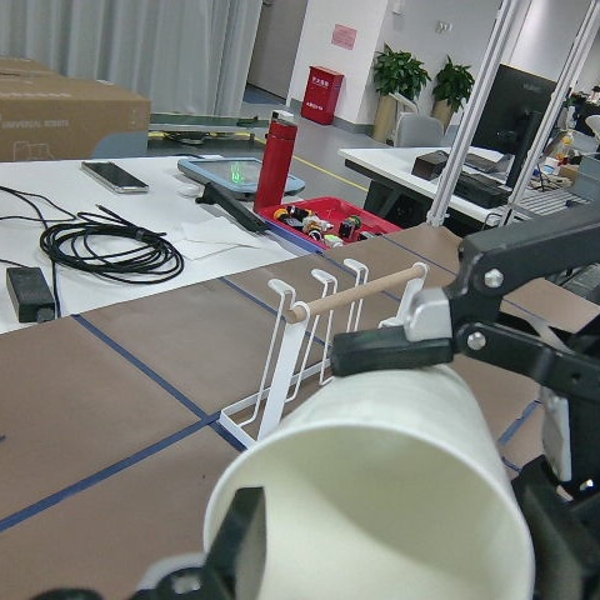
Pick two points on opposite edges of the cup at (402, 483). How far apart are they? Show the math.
Physical size ≈ 7.6 cm
Edge pixels: (218, 483), (508, 483)
Apparent size = 508 - 218 = 290 px
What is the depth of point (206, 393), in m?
0.650
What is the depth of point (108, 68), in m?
3.647
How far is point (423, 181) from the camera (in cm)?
212.5
